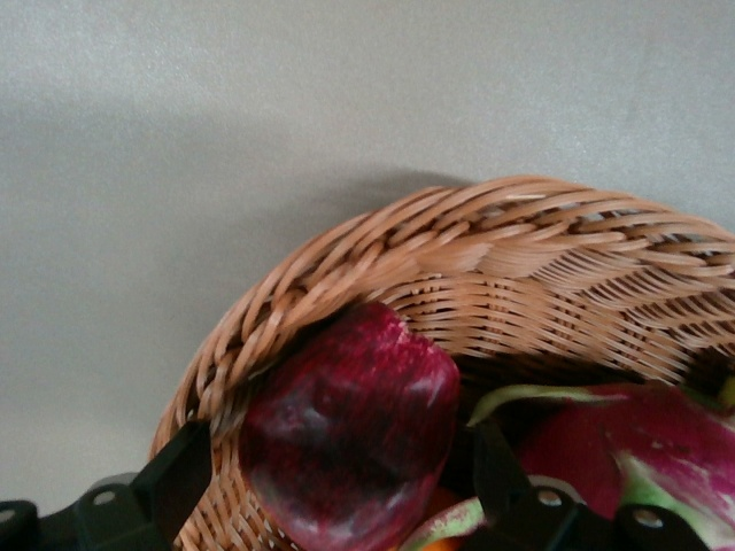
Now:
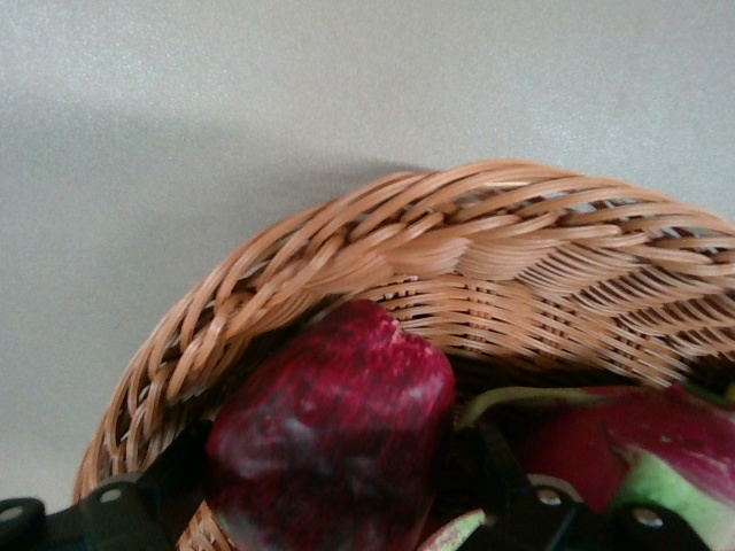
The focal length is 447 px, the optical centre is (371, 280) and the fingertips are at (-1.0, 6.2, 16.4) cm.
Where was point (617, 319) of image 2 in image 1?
[624, 313]
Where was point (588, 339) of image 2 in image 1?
[597, 331]
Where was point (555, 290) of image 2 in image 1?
[567, 287]
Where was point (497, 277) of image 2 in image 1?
[514, 274]
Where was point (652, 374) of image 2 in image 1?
[657, 365]
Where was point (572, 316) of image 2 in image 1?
[582, 310]
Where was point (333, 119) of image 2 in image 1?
[368, 133]
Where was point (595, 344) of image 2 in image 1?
[604, 336]
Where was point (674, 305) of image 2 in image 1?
[676, 301]
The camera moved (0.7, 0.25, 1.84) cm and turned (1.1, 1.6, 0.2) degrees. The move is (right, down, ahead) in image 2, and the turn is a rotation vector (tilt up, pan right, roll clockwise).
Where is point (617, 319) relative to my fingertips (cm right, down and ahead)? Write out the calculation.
Same point in image 1: (624, 313)
Lens distortion: small
Corrected for the turn = (624, 313) rotated by (-1.1, -1.6, -0.2) degrees = (608, 320)
Shift in x = 608 - 617 = -9 px, too small to triangulate
Depth by eye ~ 16.7 cm
Right of the camera = (x - centre x) * depth / focal length = (617 - 371) * 16.7 / 447 = 9.2 cm
Down from the camera = (y - centre y) * depth / focal length = (319 - 280) * 16.7 / 447 = 1.5 cm
Offset = (right, down, depth) - fingertips = (9.2, 1.5, 16.7) - (-1.0, 6.2, 16.4) = (10.2, -4.7, 0.3) cm
Between the fingers? no
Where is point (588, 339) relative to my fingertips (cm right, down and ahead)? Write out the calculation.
Same point in image 1: (597, 331)
Lens distortion: small
Corrected for the turn = (597, 331) rotated by (-1.1, -1.6, -0.2) degrees = (582, 338)
Shift in x = 582 - 588 = -6 px, too small to triangulate
Depth by eye ~ 17.0 cm
Right of the camera = (x - centre x) * depth / focal length = (588 - 371) * 17.0 / 447 = 8.3 cm
Down from the camera = (y - centre y) * depth / focal length = (339 - 280) * 17.0 / 447 = 2.2 cm
Offset = (right, down, depth) - fingertips = (8.3, 2.2, 17.0) - (-1.0, 6.2, 16.4) = (9.3, -4.0, 0.6) cm
Between the fingers? no
